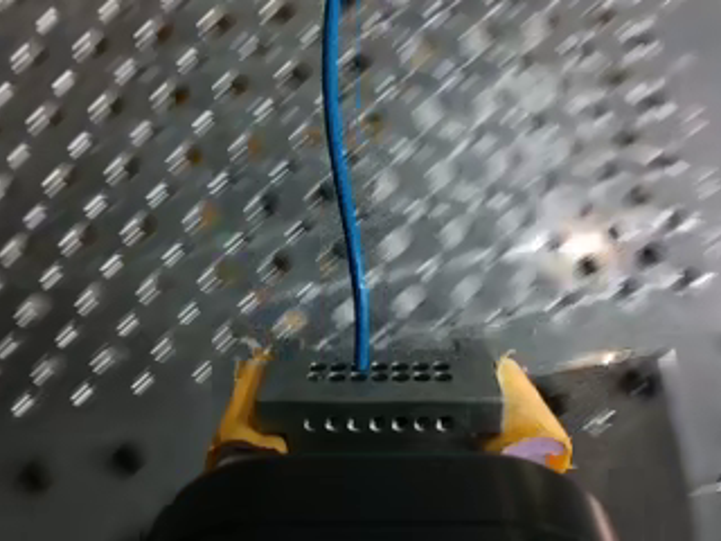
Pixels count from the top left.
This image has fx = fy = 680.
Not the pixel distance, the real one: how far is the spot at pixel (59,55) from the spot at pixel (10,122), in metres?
0.026 m
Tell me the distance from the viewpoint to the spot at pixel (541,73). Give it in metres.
0.218 m
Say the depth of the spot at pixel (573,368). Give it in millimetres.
219 mm
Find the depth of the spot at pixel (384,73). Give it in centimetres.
21.8 cm
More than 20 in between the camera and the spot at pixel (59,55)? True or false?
false
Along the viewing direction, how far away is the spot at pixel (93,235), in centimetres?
21.9 cm
